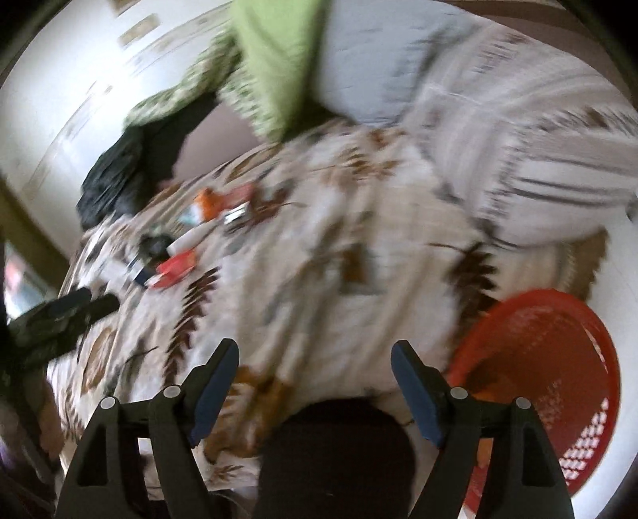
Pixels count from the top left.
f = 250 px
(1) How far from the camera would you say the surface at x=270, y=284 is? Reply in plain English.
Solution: The surface at x=270, y=284 has a depth from the camera of 0.265m.
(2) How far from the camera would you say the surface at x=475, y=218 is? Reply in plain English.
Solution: The surface at x=475, y=218 has a depth from the camera of 0.210m.
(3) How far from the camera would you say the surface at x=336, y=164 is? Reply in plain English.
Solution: The surface at x=336, y=164 has a depth from the camera of 0.382m.
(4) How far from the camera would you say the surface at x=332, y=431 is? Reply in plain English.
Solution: The surface at x=332, y=431 has a depth from the camera of 0.185m.
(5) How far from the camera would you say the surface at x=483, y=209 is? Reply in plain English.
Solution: The surface at x=483, y=209 has a depth from the camera of 0.187m.
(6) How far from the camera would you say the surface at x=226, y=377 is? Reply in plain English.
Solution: The surface at x=226, y=377 has a depth from the camera of 0.095m.
